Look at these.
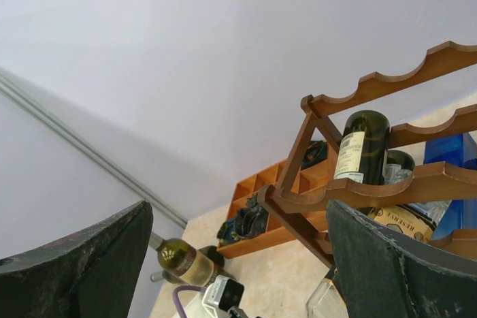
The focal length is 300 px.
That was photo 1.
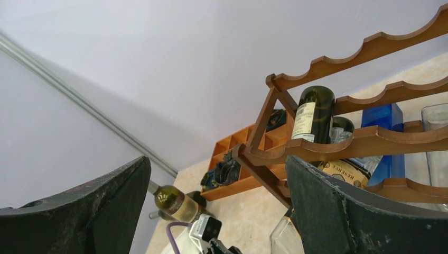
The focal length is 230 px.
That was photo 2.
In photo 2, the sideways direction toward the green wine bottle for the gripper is right.
